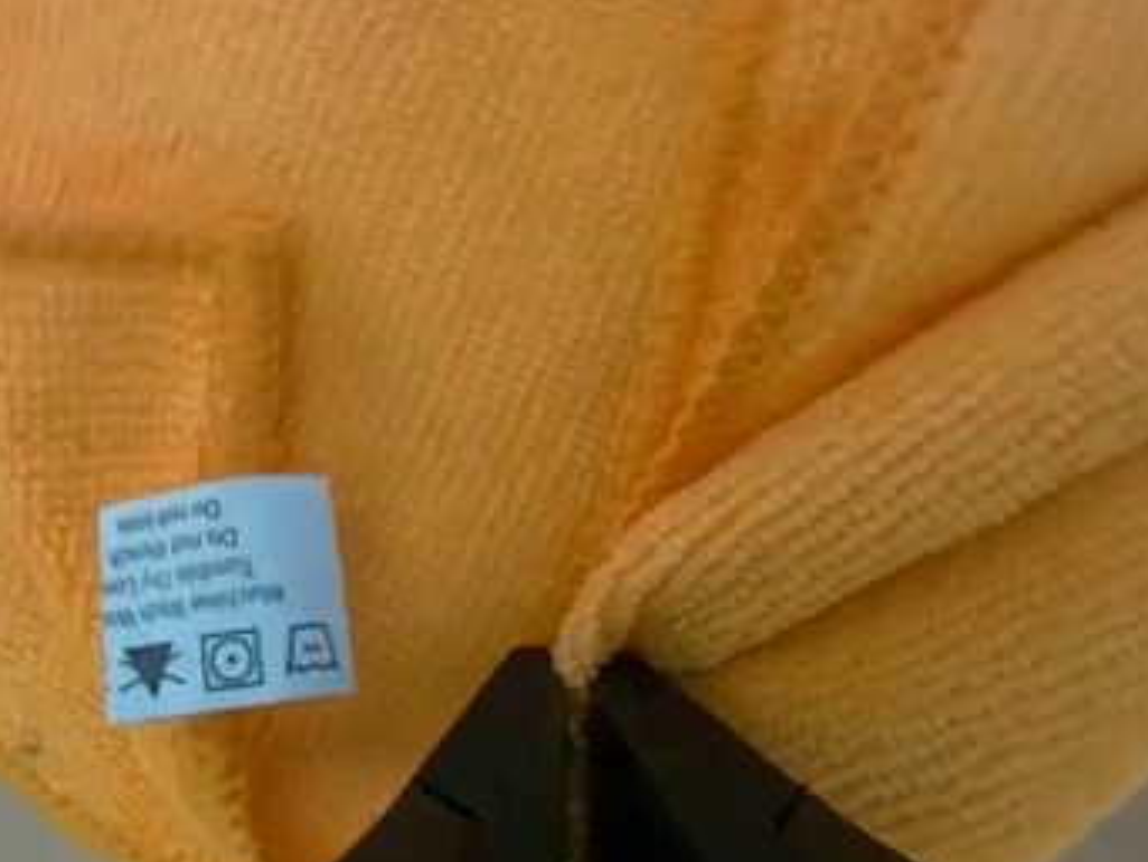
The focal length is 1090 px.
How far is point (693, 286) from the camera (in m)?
0.10
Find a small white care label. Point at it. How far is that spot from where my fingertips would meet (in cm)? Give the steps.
Where the fingertips would meet: at (577, 714), depth: about 11.0 cm
Small white care label: at (226, 598), depth: about 10.7 cm
Ahead = object depth - fingertip depth = 10.7 - 11.0 = -0.3 cm
Right of the fingertips: about -3.5 cm
Down from the fingertips: about -1.2 cm
Total distance = sqrt(ahead^2 + right^2 + down^2) = sqrt((-0.3)^2 + (-3.5)^2 + (-1.2)^2) = 3.7 cm
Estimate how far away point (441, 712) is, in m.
0.11
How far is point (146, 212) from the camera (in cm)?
11.0
